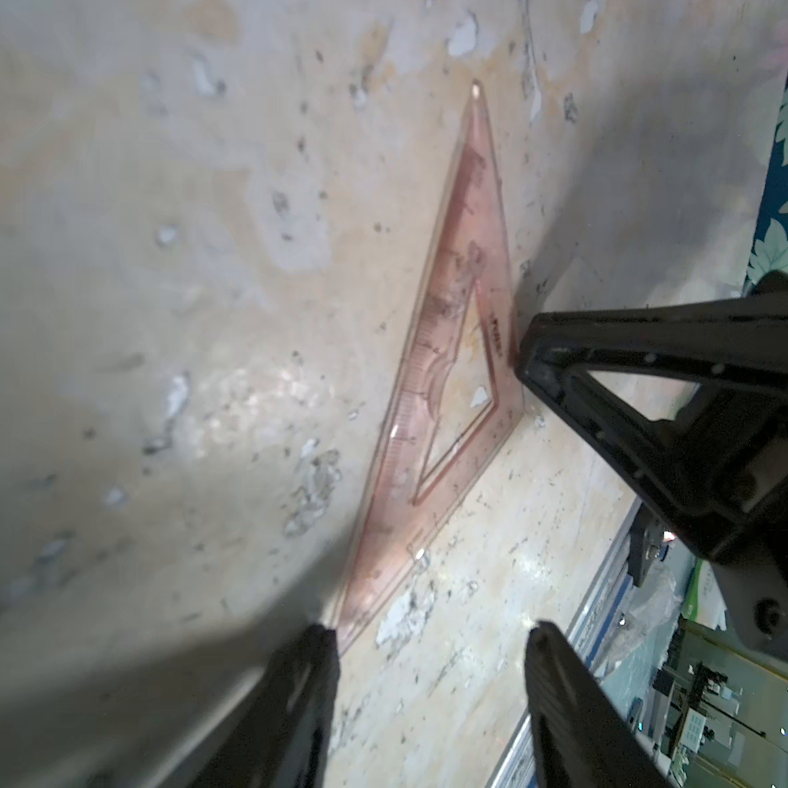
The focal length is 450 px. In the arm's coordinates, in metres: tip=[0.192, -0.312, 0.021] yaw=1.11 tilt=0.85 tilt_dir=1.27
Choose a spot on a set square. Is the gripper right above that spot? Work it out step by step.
Set square: pixel (441, 378)
Spot straight below the gripper: (436, 644)
Error right in the picture ≈ 0.016 m
Error up in the picture ≈ 0.049 m
Picture right, in the arm's axes = (cos(yaw), sin(yaw)) = (cos(1.11), sin(1.11)) = (0.445, 0.896)
Picture up, in the arm's axes = (-sin(yaw), cos(yaw)) = (-0.896, 0.445)
Move = error right * picture right + error up * picture up = 0.016 * (0.445, 0.896) + 0.049 * (-0.896, 0.445) = (-0.037, 0.036) m
New position = tip + move = (0.192, -0.312) + (-0.037, 0.036) = (0.155, -0.276) m
Length of the move = sqrt((-0.037)^2 + 0.036^2) = 0.052 m
Lined up (within 0.02 m)? 0.052 >= 0.02, so no
